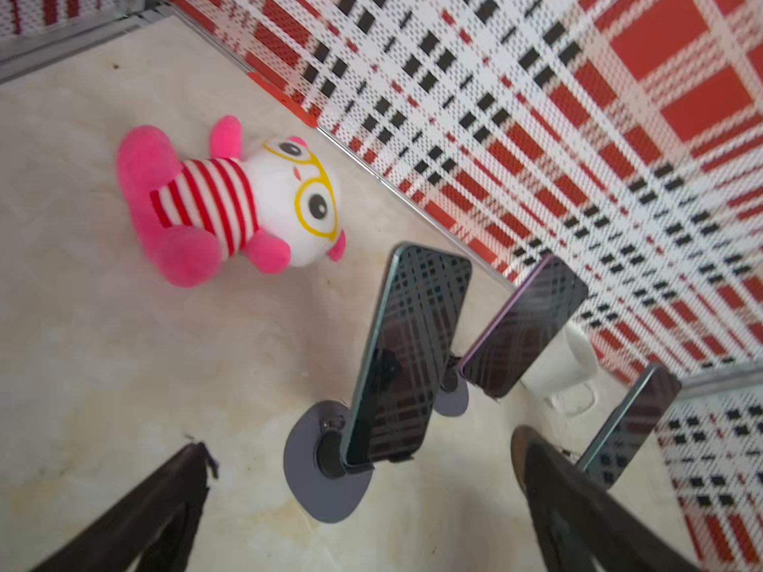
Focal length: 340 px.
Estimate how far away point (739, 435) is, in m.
0.660
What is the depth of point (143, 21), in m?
0.411
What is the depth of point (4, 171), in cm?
24.4
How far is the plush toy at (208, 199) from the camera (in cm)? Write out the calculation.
Actual size ~ 17.3 cm
Edge pixels: (130, 212), (336, 179)
Apparent size = sqrt((336 - 130)**2 + (212 - 179)**2) = 209 px
Distance = focal length * actual size / apparent size = 340 * 17.3 / 209 = 28.1 cm
